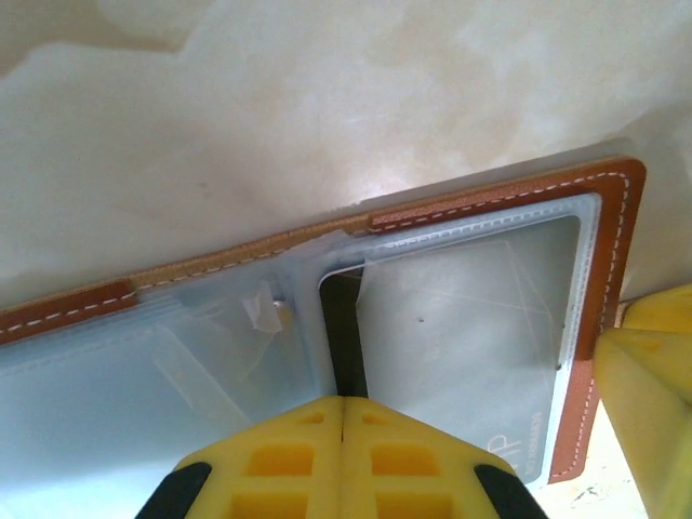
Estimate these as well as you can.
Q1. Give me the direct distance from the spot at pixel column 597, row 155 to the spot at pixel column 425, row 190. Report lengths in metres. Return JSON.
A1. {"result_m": 0.04}

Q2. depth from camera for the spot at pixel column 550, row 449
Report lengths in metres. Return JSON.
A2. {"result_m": 0.13}

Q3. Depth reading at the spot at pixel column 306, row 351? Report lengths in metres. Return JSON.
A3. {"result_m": 0.09}

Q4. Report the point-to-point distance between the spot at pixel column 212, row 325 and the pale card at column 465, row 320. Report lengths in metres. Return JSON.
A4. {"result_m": 0.05}

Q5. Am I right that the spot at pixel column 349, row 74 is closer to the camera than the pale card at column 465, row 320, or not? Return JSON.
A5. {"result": true}

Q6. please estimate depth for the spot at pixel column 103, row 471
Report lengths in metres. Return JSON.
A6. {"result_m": 0.09}

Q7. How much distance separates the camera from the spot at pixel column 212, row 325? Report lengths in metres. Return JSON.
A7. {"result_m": 0.08}

